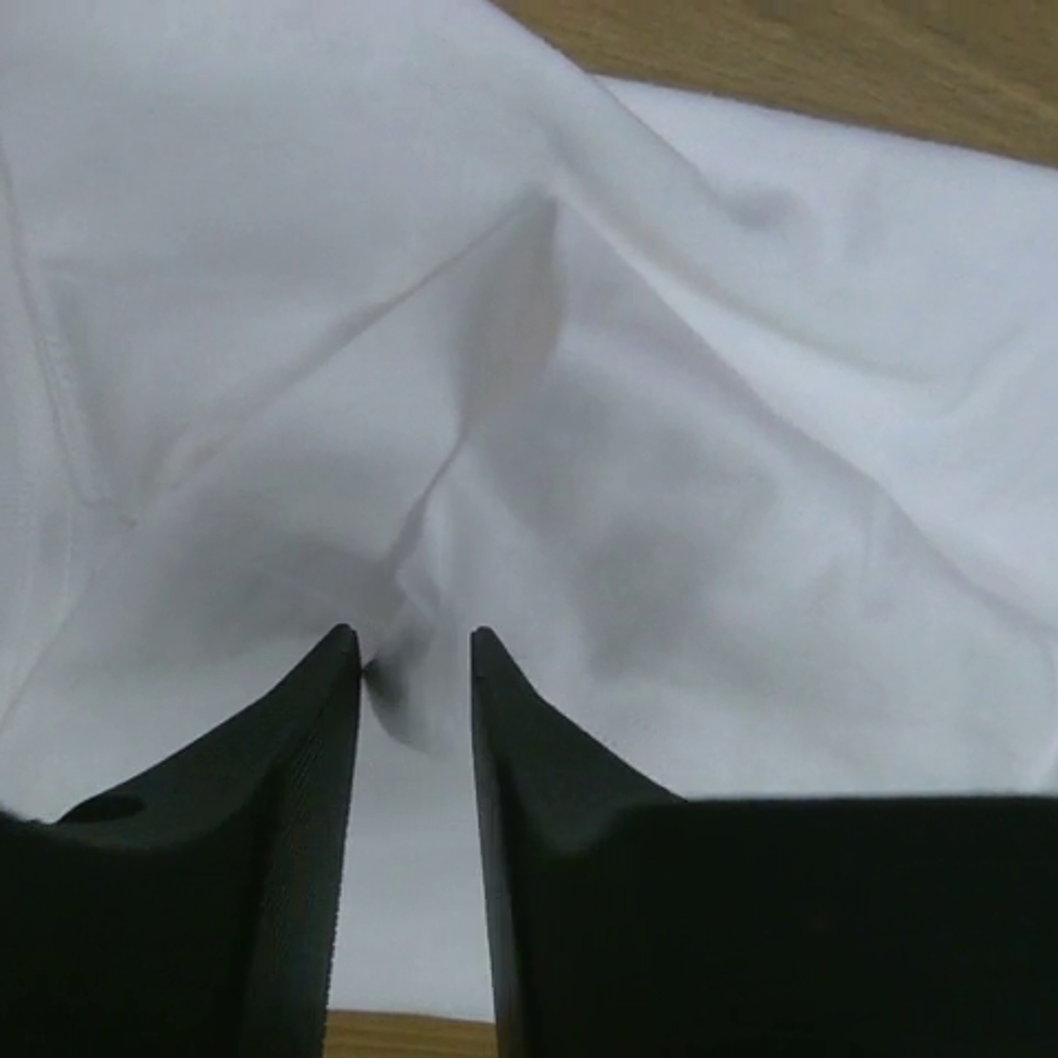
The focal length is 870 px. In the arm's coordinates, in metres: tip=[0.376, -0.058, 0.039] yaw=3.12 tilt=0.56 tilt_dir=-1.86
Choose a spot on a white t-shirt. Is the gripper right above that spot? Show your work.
White t-shirt: pixel (292, 318)
Going straight down, the gripper lands at: (403, 626)
Gap right in the image: about -0.016 m
Gap up in the image: about 0.055 m
Image right, in the arm's axes = (cos(yaw), sin(yaw)) = (cos(3.12), sin(3.12)) = (-1.000, 0.022)
Image up, in the arm's axes = (-sin(yaw), cos(yaw)) = (-0.022, -1.000)
Move = gap right * image right + gap up * image up = -0.016 * (-1.000, 0.022) + 0.055 * (-0.022, -1.000) = (0.015, -0.055) m
Goal = tip + move = (0.376, -0.058) + (0.015, -0.055) = (0.391, -0.113) m
Distance to move = sqrt(0.015^2 + (-0.055)^2) = 0.057 m
Lined up (within 0.02 m)? 0.057 >= 0.02, so no
